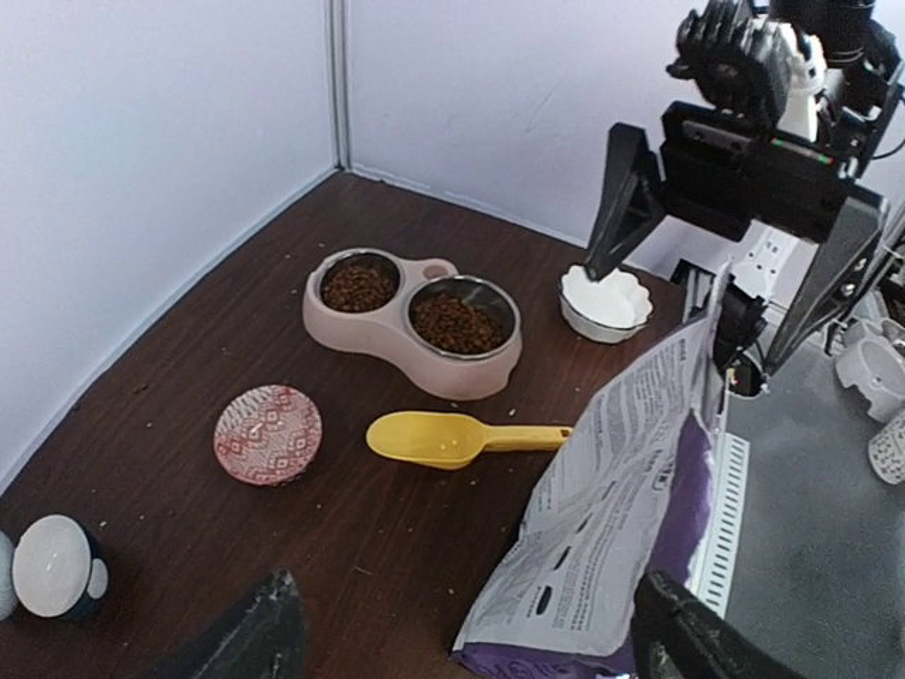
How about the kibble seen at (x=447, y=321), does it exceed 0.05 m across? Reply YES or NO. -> YES.
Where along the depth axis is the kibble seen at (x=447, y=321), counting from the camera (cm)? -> 55.9 cm.
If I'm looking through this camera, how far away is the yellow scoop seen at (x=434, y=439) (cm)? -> 48.4 cm.
